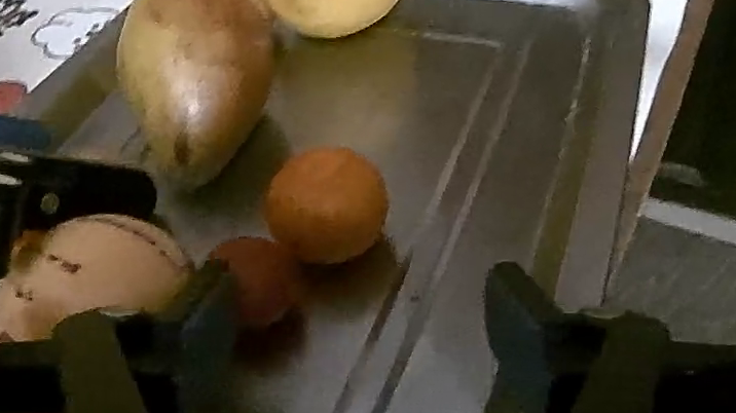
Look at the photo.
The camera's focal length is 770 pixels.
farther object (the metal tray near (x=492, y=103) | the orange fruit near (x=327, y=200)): metal tray
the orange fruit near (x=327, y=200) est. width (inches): 1.3
